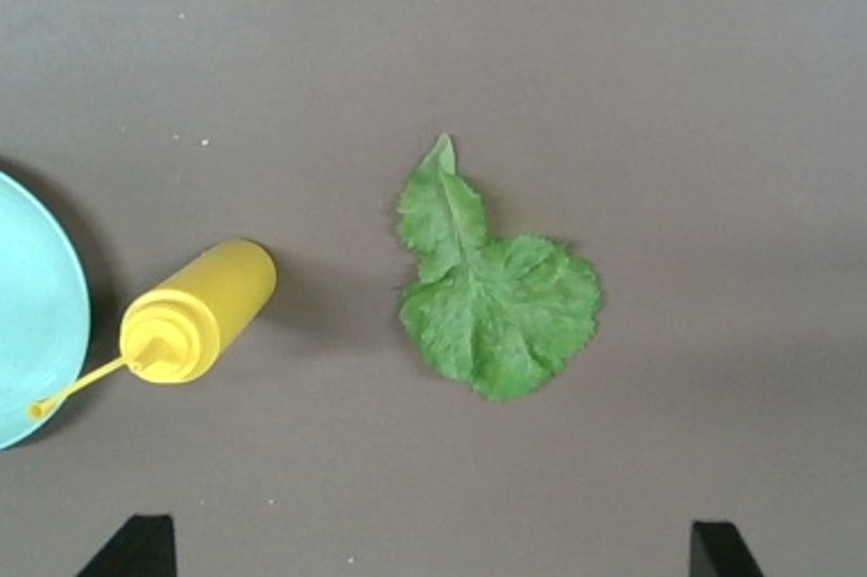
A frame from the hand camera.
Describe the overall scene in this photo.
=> A green leafy piece lies on a plain greyish-brown surface, with a yellow squeeze bottle to its left. Part of a light blue round plate or dish shows at the left edge, and a few small pale crumbs are scattered about. Two black gripper fingertips are visible along the bottom edge.
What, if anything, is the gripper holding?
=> The gripper isn't holding anything.
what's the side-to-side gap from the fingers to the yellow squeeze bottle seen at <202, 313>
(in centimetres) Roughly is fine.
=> Left by 13 cm
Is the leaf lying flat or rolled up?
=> Lying flat
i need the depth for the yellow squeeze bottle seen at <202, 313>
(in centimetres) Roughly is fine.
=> 42 cm
